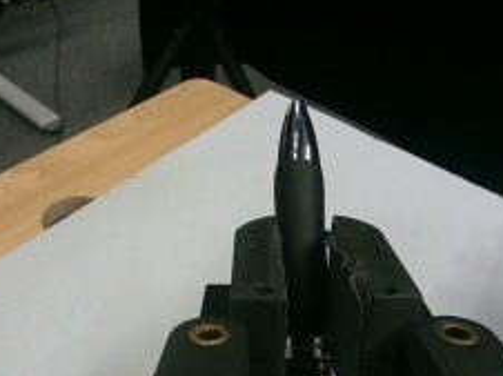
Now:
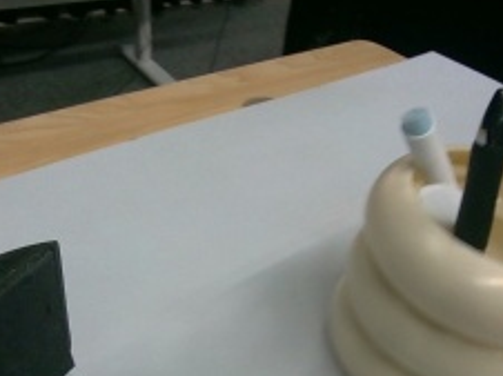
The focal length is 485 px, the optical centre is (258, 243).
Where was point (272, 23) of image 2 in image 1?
[131, 8]
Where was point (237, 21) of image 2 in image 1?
[91, 11]
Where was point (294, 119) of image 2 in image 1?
[99, 240]
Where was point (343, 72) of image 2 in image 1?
[171, 134]
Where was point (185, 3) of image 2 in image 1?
out of view
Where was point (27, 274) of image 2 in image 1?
on the gripper
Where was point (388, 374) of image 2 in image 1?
out of view
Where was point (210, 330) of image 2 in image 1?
out of view
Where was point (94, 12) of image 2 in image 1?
out of view
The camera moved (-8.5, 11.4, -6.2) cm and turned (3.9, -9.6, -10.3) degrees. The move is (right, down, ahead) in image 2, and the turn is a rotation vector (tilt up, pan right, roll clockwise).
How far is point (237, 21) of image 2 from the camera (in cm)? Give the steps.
Same point in image 1: (91, 11)
Lens distortion: small
Without the rotation = (91, 11) rotated by (-3.9, 9.6, 10.3) degrees = (219, 40)
Disparity in y = 40 − 21 = 19 px
Pixels from centre = 40 − 243 = -203 px
Depth = (focal length × move down − pixels from centre × move ahead) / disparity = (485 × 11.4 − (-203) × (-6.2)) / 19 = (5529 − 1258.6) / 19 = 4270.4 / 19 = 224.8 cm
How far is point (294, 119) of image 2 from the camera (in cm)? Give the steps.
Same point in image 1: (99, 240)
Lens distortion: small
Without the rotation = (99, 240) rotated by (-3.9, 9.6, 10.3) degrees = (185, 252)
Disparity in y = 252 − 119 = 133 px
Pixels from centre = 252 − 243 = 9 px
Depth = (focal length × move down − pixels from centre × move ahead) / disparity = (485 × 11.4 − 9 × (-6.2)) / 133 = (5529 − (-55.8)) / 133 = 5584.8 / 133 = 42.0 cm
